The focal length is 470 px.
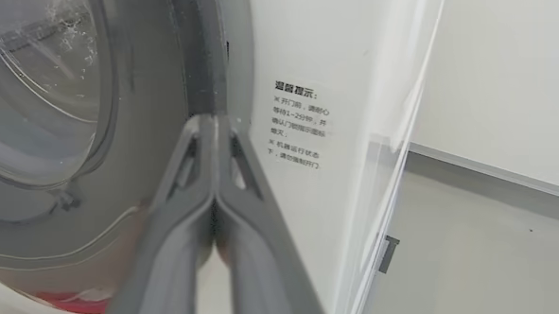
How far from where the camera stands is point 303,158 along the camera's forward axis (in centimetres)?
24.9

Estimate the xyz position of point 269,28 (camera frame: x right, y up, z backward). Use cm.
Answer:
(-0.5, 6.0, -21.7)

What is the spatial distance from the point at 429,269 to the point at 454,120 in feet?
0.852

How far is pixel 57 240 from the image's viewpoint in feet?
1.074

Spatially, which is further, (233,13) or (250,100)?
(250,100)

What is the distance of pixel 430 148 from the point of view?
943 millimetres

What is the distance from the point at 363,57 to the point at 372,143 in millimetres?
51

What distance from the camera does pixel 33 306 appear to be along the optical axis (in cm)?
45.6

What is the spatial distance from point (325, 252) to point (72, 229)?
6.87 inches

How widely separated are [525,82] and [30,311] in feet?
2.470

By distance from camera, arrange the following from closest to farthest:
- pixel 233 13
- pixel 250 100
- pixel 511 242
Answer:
1. pixel 233 13
2. pixel 250 100
3. pixel 511 242

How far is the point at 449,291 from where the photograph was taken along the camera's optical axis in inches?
28.23

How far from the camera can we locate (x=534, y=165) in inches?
33.46

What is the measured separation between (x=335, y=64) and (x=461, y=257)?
25.24 inches

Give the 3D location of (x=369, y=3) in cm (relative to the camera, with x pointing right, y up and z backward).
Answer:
(3.6, 6.4, -19.7)

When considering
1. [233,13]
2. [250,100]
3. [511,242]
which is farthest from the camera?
[511,242]

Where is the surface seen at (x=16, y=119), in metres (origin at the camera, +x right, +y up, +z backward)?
(-0.231, 0.032, -0.379)

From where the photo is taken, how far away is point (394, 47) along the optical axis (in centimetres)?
23.4

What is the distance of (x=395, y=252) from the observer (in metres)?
0.770

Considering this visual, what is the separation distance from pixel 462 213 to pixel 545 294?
174mm

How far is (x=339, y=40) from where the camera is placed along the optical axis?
209 mm
